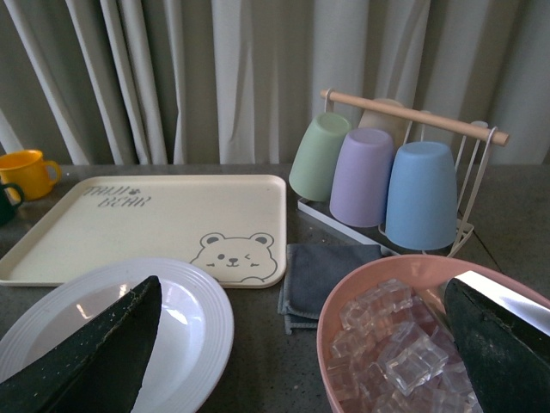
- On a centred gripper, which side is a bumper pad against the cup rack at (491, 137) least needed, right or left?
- left
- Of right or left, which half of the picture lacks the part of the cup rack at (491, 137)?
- left
